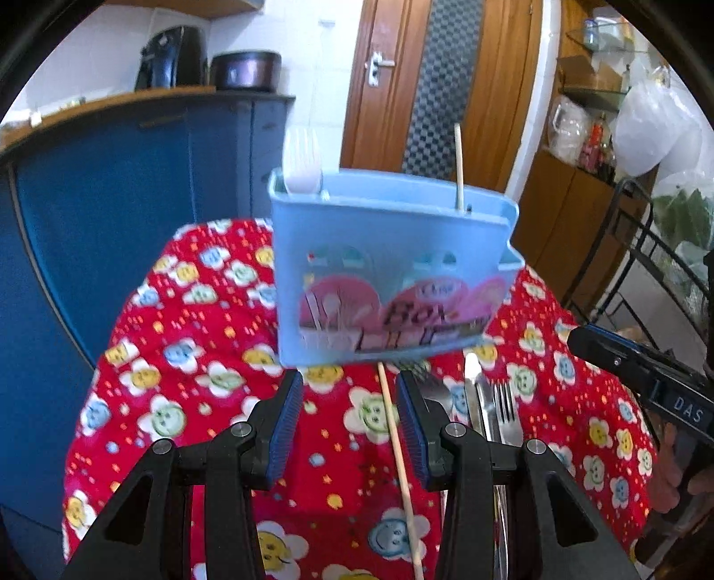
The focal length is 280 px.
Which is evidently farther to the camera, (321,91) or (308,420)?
(321,91)

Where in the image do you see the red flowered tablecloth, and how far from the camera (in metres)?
[188, 357], 0.199 metres

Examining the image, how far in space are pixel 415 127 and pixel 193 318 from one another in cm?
126.7

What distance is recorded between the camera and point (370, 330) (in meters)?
0.189

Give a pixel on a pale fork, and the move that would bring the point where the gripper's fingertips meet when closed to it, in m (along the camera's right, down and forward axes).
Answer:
(303, 164), offset (-0.031, -0.127, 0.032)

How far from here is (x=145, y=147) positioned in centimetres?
37.3

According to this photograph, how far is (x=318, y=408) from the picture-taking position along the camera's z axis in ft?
0.571

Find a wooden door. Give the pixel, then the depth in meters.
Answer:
(442, 89), 0.924 meters

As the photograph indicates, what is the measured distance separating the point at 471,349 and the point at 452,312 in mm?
62

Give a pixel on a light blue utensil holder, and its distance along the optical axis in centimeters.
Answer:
(388, 276), 15.9 centimeters

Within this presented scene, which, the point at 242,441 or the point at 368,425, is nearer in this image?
the point at 242,441

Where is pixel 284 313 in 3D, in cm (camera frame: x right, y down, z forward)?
(-4.4, 0.5, 17.6)

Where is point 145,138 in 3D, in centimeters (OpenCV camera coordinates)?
(-41.5, -33.7, 35.9)

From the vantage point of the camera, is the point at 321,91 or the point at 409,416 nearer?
the point at 409,416

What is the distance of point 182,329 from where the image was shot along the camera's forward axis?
225 millimetres

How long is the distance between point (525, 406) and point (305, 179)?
0.255 meters

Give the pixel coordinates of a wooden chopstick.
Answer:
[459,164]

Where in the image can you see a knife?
[486, 406]

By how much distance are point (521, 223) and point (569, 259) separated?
39.6 centimetres

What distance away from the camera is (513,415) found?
190 millimetres

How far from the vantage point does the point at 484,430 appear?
0.576 feet

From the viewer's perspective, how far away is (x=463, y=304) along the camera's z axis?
19.1 centimetres

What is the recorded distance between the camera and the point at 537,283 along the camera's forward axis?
0.367 m
